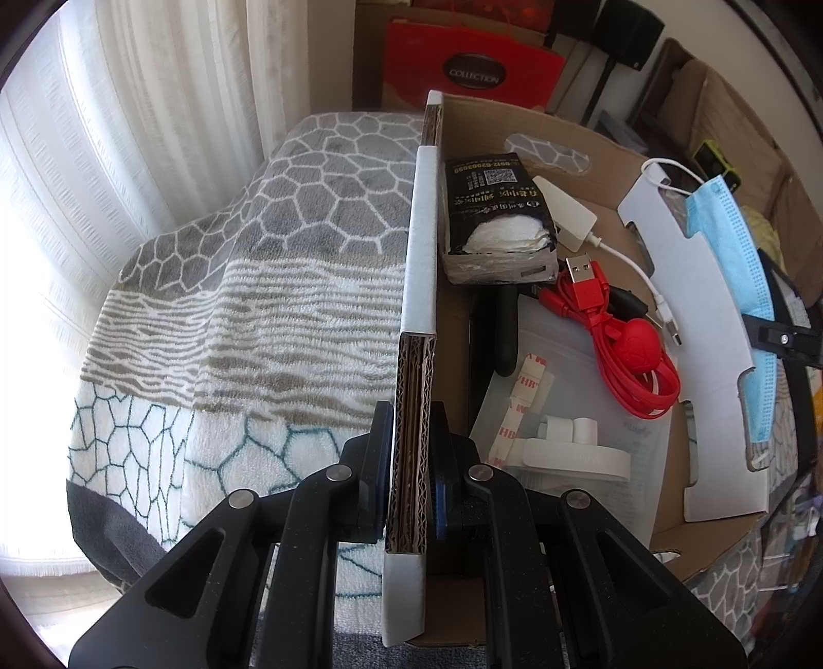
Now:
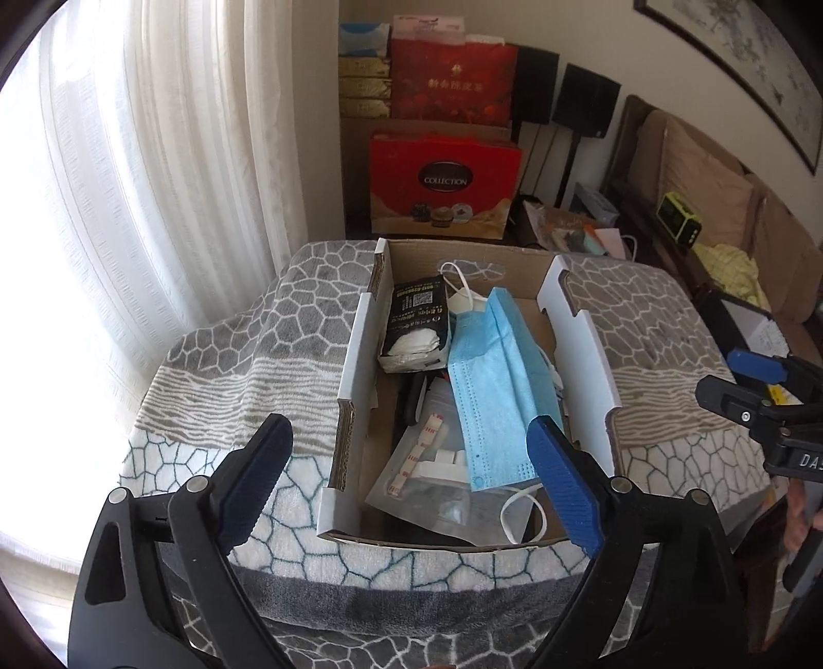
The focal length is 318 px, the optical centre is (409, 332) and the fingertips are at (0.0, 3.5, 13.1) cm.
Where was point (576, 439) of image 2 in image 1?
[687, 399]
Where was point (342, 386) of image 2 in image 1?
[406, 302]
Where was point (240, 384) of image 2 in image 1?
[208, 305]
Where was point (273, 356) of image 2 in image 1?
[257, 257]
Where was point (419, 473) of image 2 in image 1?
[522, 460]
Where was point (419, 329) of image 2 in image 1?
[509, 215]
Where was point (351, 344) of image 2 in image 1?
[414, 226]
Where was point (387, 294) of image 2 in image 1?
[440, 167]
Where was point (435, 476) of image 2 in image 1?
[550, 465]
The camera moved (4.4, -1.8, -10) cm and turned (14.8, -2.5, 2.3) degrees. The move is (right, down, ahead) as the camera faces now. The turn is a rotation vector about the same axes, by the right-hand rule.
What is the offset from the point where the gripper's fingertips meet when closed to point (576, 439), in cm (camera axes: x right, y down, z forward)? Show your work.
Same point in image 1: (687, 399)
Lens distortion: too large to triangulate
Depth by eye ≈ 21.3 cm
Right of the camera ≈ 13.0 cm
Down from the camera ≈ 8.3 cm
Offset = (right, down, depth) - fingertips = (13.0, 8.3, 21.3) - (0.0, 3.5, 13.1) = (13.0, 4.8, 8.2) cm
Is that point where the fingertips would close? no
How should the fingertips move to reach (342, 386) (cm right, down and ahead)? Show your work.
Same point in image 1: (406, 302)
Lens distortion: small
With the camera's turn undone = (406, 302) rotated by (-14.8, 2.5, -2.3) degrees = (420, 385)
Shift in x = 420 - 342 = 78 px
Pixels from centre = 420 - 409 = 11 px
Depth = (focal length × move right - pixels from centre × move ahead) / shift = (318 × 4.4 - 11 × (-10)) / 78 = (1399.2 - (-110)) / 78 = 1509.2 / 78 = 19.3 cm
Right of the camera ≈ -4.2 cm
Down from the camera ≈ 3.4 cm
Offset = (right, down, depth) - fingertips = (-4.2, 3.4, 19.3) - (0.0, 3.5, 13.1) = (-4.2, -0.1, 6.2) cm
Is that point where the fingertips would close? no
